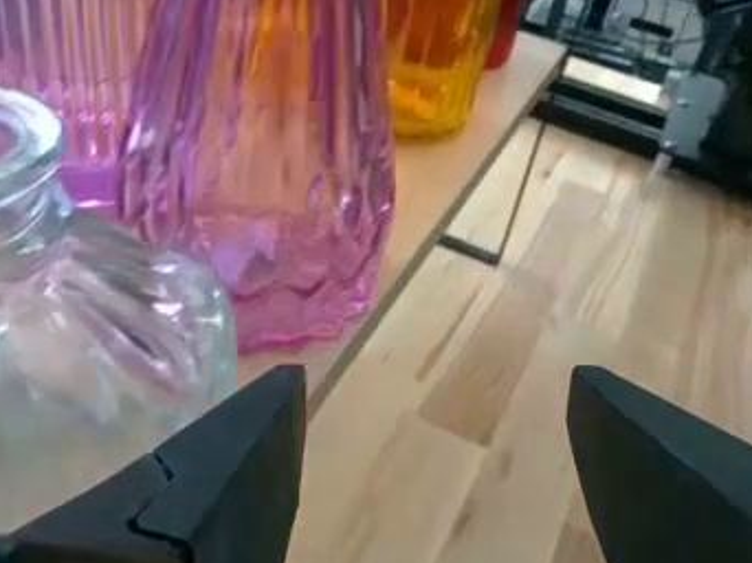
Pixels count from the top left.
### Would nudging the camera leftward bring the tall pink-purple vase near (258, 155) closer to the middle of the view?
yes

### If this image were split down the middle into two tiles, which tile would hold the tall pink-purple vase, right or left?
left

